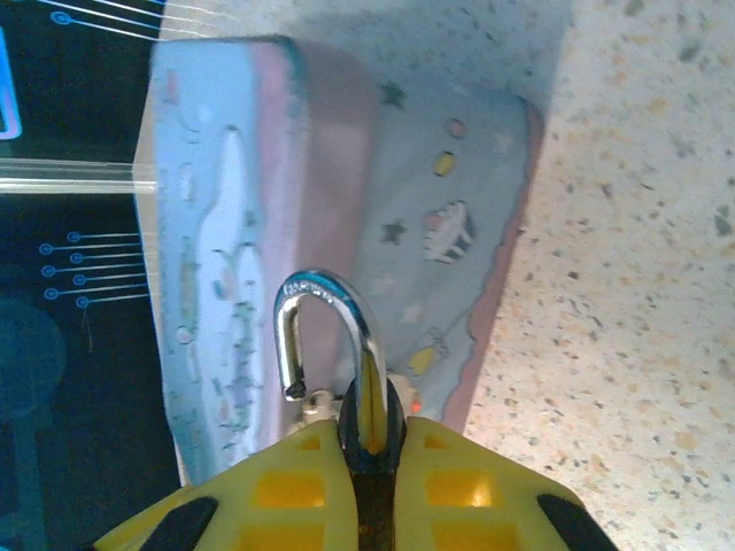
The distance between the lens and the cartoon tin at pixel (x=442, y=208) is 11.0 cm.
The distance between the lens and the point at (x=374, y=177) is 9.4 cm.
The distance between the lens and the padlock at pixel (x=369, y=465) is 7.4 cm.
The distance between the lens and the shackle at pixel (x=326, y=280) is 7.8 cm.
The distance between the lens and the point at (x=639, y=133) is 10.2 cm.
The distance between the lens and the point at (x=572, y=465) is 12.5 cm.
